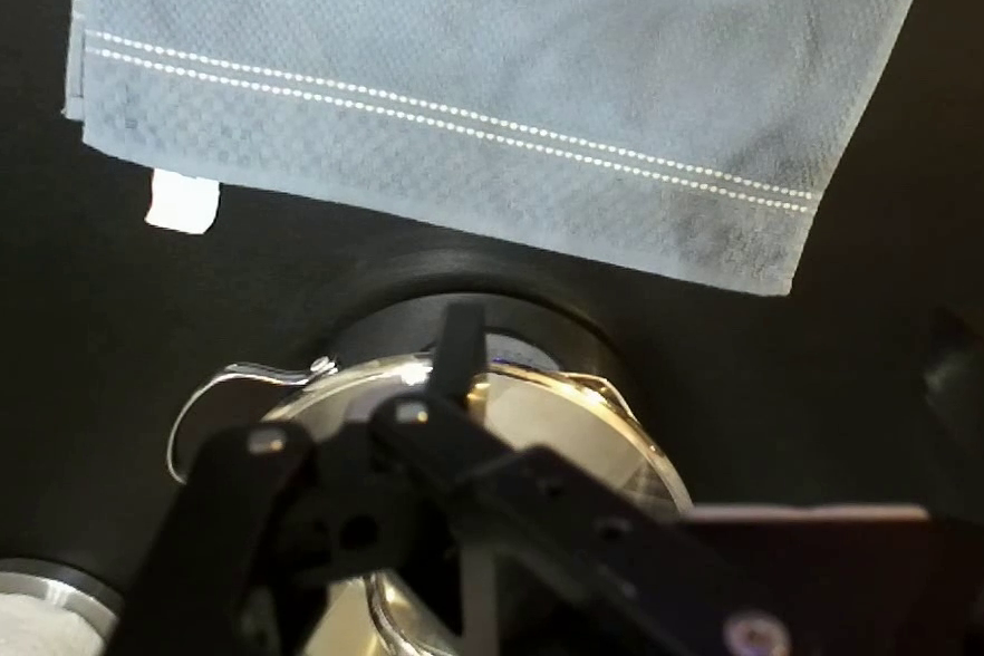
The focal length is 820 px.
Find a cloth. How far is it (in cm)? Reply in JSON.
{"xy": [536, 49], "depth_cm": 43.6}
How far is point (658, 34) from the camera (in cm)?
43.4
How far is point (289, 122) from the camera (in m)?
0.45
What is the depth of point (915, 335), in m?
0.50
